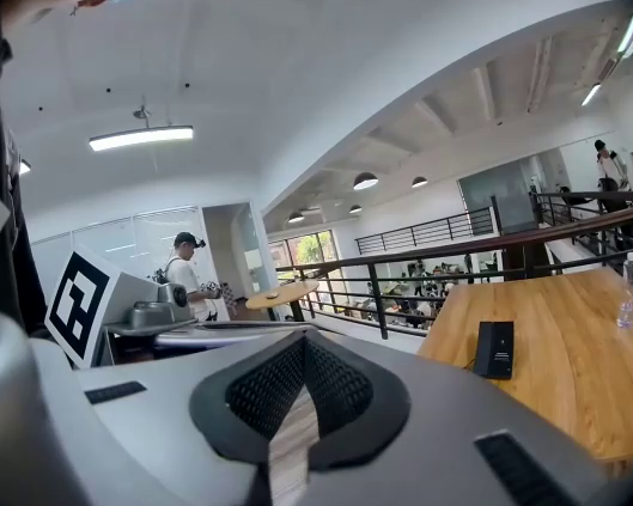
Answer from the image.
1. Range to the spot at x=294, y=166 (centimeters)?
219.1 cm.
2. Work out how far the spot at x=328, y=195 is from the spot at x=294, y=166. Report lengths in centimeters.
440.4 cm.
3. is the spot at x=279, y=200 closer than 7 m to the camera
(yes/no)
Yes.
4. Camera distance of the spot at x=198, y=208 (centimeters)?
256.0 cm.
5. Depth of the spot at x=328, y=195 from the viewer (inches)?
252.9 in.
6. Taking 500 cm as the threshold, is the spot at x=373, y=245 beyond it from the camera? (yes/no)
Yes.
